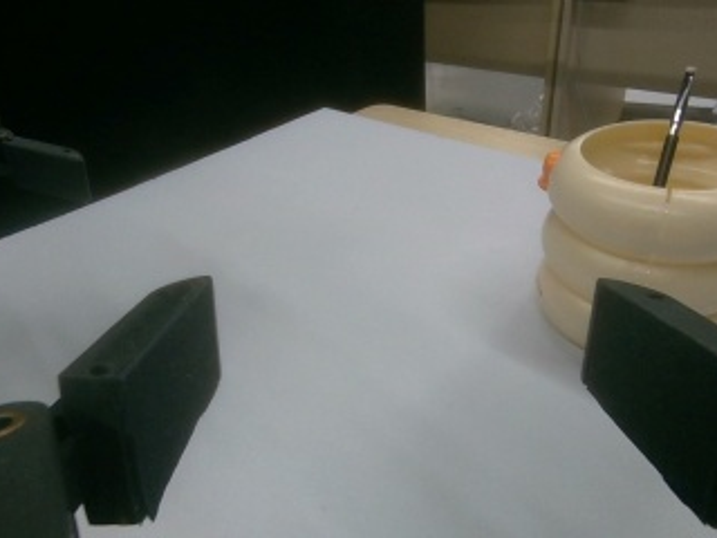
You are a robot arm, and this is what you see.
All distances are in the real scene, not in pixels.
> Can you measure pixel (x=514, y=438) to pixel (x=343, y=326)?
approximately 4.7 in
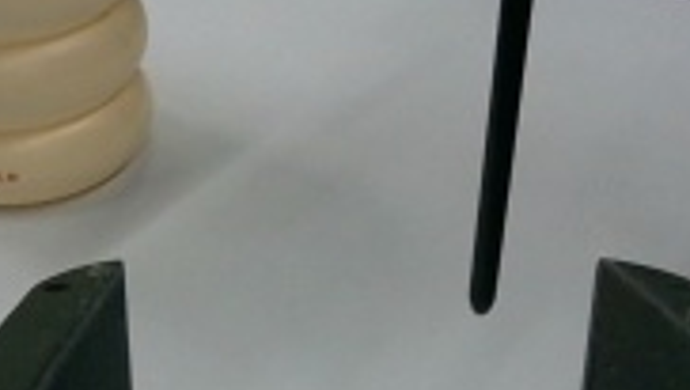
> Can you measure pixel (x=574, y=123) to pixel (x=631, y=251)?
approximately 3.5 in
